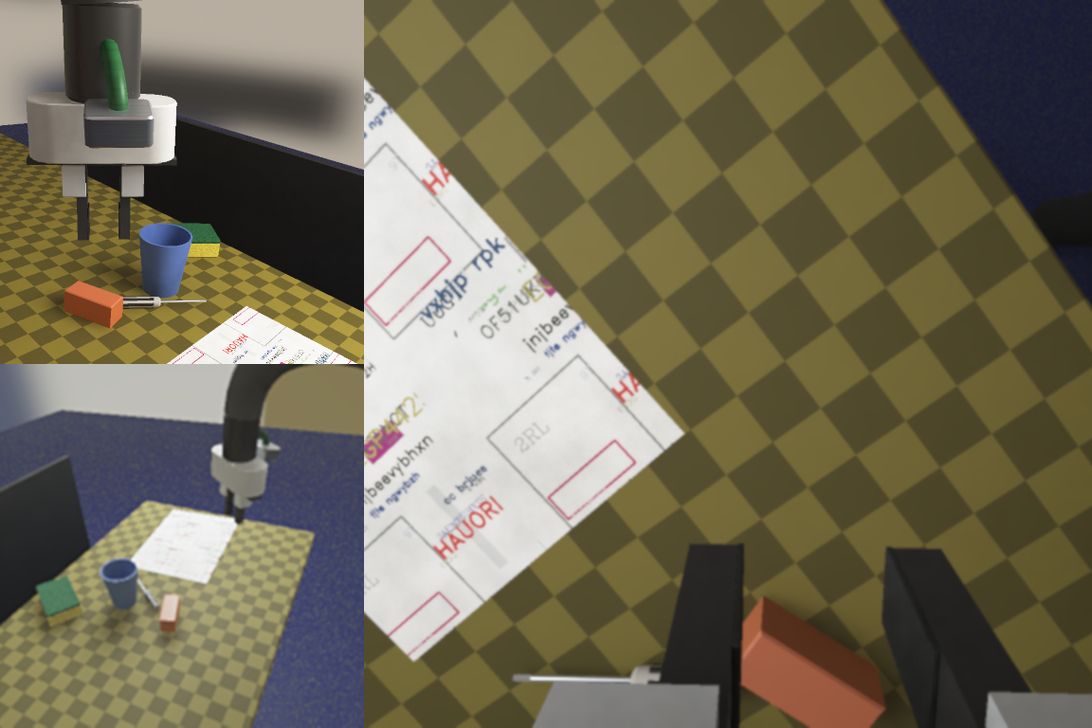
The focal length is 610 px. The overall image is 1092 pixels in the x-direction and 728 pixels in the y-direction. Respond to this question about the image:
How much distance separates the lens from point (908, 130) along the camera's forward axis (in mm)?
277

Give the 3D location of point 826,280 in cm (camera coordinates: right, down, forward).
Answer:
(4.8, -4.0, 29.3)

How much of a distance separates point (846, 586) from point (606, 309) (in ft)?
0.620

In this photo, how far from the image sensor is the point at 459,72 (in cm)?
29.2

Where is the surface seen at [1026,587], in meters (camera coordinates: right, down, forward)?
(0.153, 0.114, 0.311)

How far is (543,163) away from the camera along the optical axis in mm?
296

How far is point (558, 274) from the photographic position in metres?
0.305

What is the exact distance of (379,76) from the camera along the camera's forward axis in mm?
296

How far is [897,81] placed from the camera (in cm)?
27.4

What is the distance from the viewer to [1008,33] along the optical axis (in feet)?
3.626

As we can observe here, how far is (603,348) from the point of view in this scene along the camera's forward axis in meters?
0.309

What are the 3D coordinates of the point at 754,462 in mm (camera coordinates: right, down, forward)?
(14, 51, 313)

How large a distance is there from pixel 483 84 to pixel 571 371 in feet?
0.465

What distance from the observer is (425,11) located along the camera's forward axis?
0.289 m

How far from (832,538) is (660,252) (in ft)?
0.555
